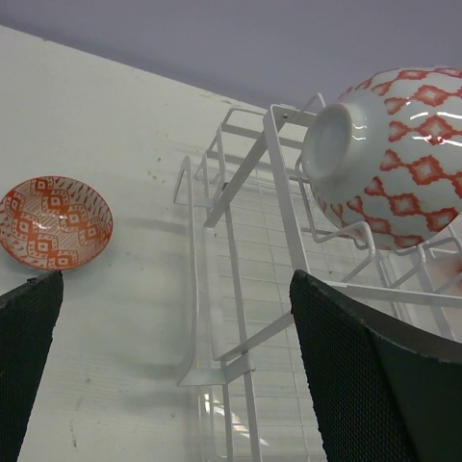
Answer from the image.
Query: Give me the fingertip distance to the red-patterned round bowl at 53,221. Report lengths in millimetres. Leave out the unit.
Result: 330
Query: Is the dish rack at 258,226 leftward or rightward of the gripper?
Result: right
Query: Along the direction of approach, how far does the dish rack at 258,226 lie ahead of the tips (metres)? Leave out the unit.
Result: 0.295
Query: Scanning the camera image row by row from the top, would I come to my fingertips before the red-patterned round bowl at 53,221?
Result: no
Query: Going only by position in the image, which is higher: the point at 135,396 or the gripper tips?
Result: the gripper tips
